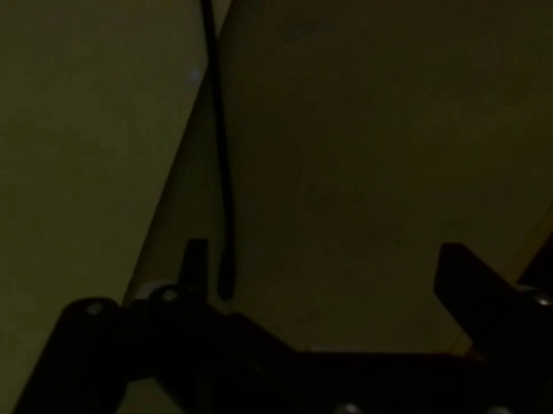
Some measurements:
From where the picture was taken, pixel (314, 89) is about 17 centimetres away.
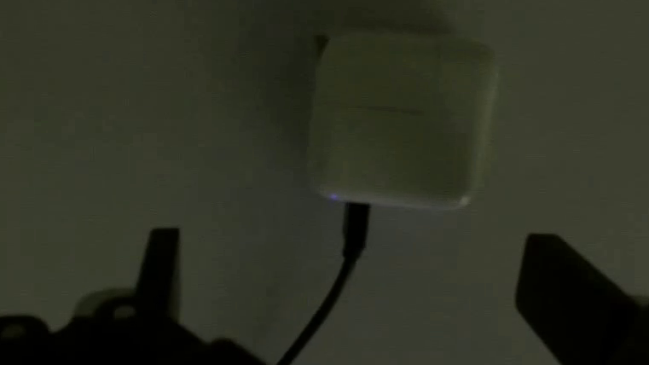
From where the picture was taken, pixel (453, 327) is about 22 centimetres away.
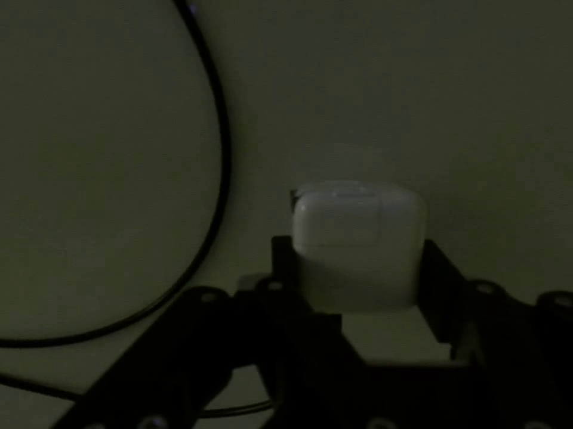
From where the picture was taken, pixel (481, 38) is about 17 centimetres away.
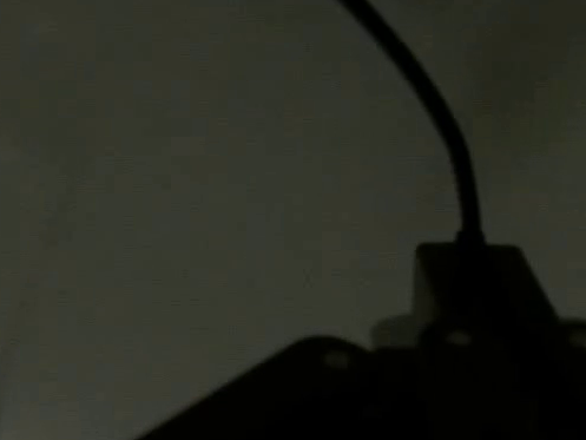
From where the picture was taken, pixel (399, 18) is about 16 centimetres away.
